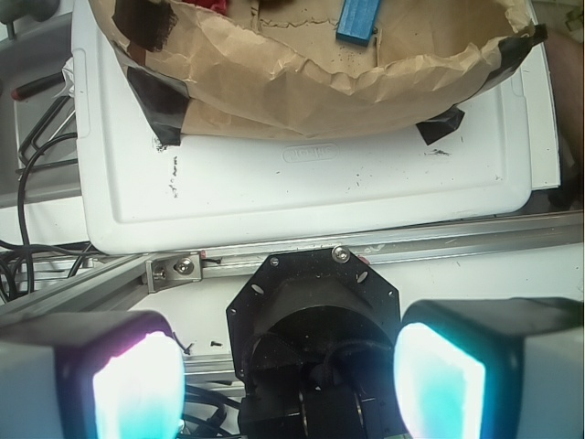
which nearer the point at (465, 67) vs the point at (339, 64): point at (465, 67)
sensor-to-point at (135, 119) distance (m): 0.270
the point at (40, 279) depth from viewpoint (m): 0.300
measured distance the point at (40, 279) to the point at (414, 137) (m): 0.395
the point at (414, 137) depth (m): 0.261
